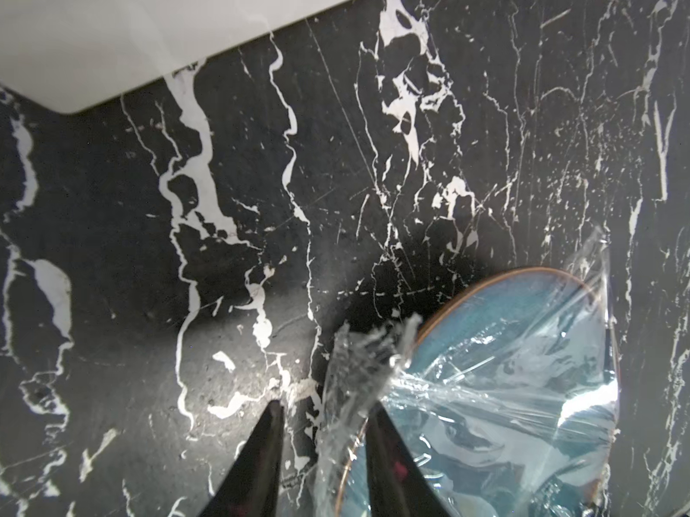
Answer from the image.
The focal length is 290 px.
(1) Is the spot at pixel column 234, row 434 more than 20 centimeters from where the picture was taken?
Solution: no
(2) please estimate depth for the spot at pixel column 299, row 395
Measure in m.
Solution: 0.141 meters or so.
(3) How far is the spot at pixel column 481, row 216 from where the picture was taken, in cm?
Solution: Approximately 17.3 centimeters.
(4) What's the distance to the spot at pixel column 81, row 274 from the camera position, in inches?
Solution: It's roughly 3.8 inches from the lens.
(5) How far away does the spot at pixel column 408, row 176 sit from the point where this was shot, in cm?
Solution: The camera is 14.8 centimeters from the spot at pixel column 408, row 176.
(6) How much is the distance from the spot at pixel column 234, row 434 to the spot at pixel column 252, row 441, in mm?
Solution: About 68 millimeters apart.
